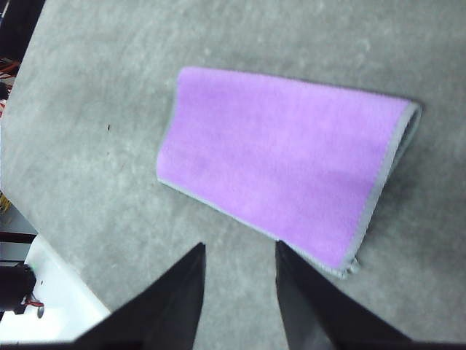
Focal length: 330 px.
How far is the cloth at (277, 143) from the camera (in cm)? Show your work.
Physical size ≈ 12.3 cm
Opposite edges: (241, 221), (306, 82)
Apparent size = sqrt((306 - 241)^2 + (221 - 82)^2) = 153 px
Distance = focal length * physical size / apparent size = 330 * 12.3 / 153 = 26.5 cm
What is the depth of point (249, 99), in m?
0.288
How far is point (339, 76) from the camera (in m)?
0.258
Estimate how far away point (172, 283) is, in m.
0.092
